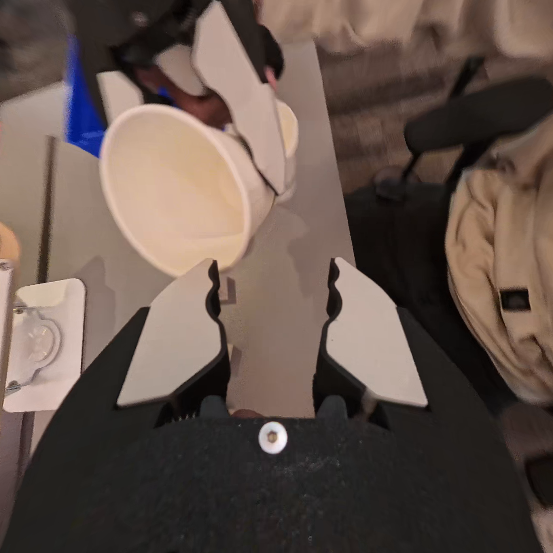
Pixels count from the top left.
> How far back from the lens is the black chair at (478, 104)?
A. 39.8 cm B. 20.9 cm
A.
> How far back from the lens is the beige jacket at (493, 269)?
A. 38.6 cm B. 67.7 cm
A.
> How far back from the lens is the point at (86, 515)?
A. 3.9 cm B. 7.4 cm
A.
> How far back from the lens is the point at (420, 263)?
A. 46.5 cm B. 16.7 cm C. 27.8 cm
A.
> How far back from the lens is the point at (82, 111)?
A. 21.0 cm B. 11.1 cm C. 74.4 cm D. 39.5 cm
D.
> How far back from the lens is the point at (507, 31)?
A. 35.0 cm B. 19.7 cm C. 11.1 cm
B.
